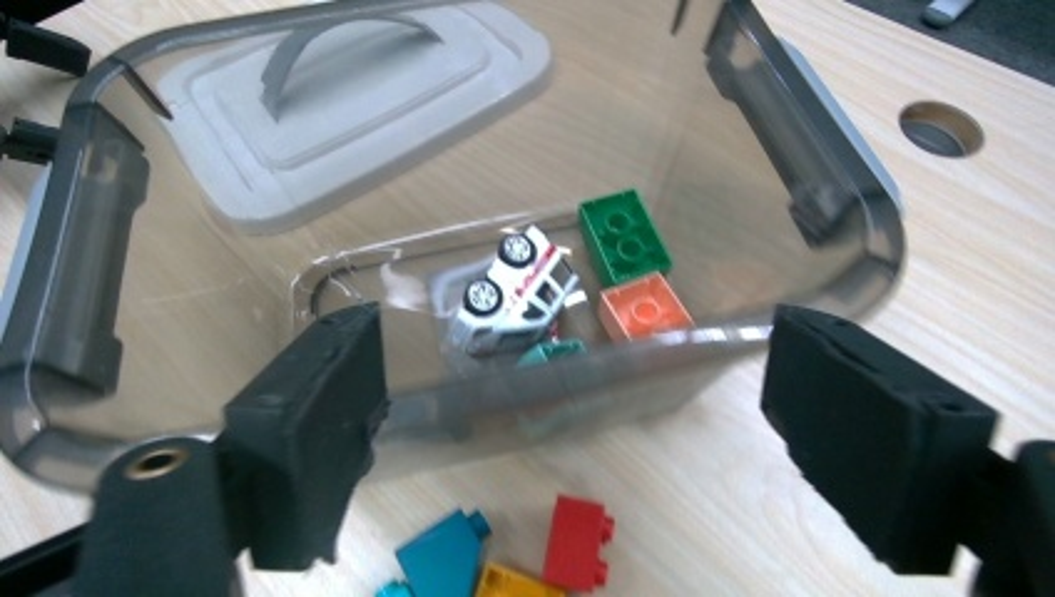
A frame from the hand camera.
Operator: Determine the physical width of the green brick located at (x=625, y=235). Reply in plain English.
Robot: About 3.5 cm, judging by the image.
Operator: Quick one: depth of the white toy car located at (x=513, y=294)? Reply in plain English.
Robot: It's roughly 23.8 cm from the lens.
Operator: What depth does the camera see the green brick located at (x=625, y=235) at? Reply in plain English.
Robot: 27.5 cm, roughly.
